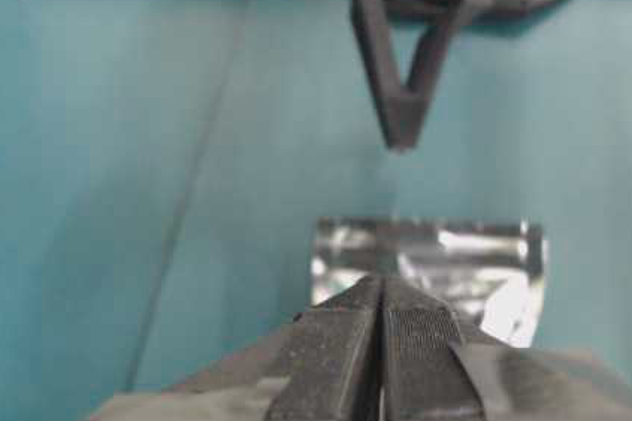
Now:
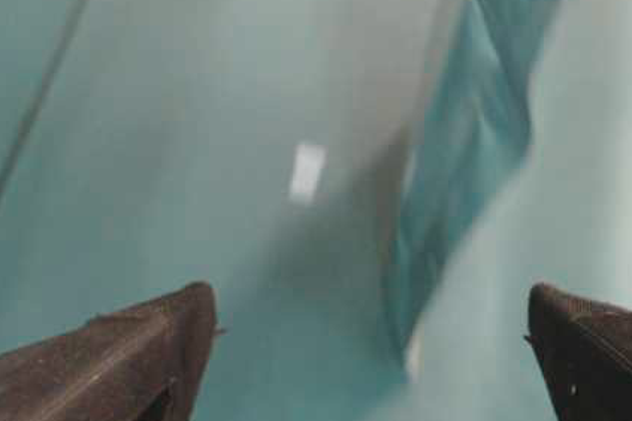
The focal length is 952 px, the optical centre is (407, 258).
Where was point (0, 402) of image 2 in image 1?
on the gripper
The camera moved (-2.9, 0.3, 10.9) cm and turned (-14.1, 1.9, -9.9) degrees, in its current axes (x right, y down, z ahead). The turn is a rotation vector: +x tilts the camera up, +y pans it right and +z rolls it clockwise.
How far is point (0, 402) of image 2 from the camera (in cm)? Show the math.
Match in image 1: it moves with the camera, so can't triangulate
Depth ~ 8.8 cm
